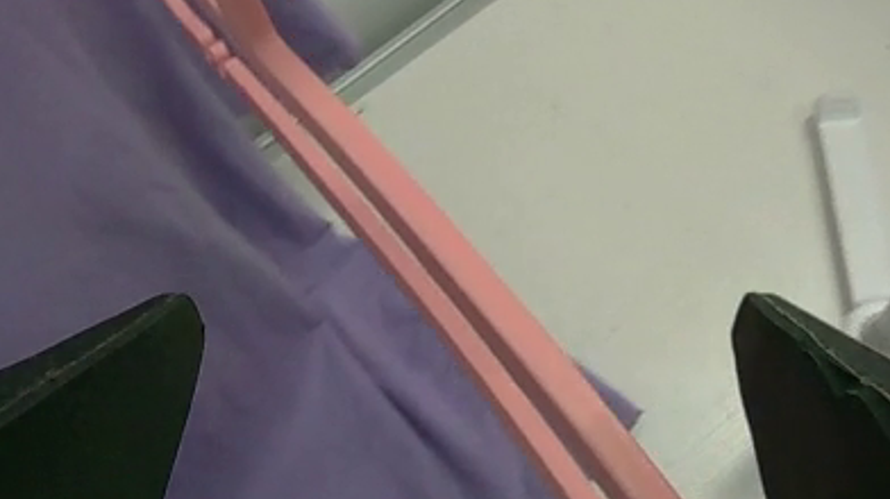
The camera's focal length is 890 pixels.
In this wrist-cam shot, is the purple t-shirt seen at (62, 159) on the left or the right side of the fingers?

left

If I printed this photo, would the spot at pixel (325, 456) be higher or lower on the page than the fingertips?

lower

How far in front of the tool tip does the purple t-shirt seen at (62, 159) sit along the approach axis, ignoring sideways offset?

approx. 6.6 inches

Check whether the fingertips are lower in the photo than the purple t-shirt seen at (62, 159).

yes

